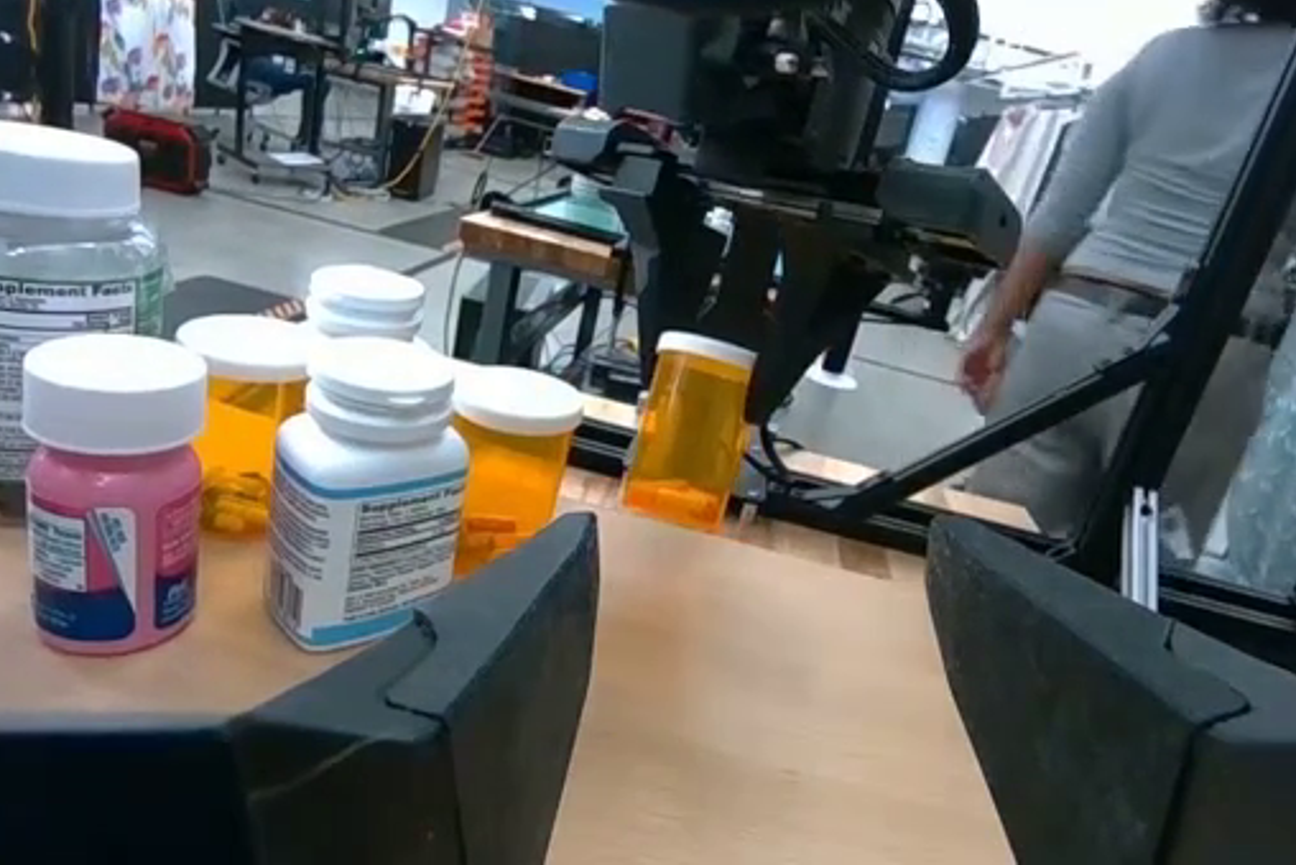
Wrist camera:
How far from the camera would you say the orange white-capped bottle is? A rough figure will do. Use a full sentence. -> In this image, the depth of the orange white-capped bottle is roughly 30 cm.
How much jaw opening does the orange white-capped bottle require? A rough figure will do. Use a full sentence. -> Side to side, the width of the orange white-capped bottle is about 4 cm.
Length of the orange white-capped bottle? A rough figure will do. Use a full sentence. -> The real-world length of the orange white-capped bottle comes to approximately 7 cm.
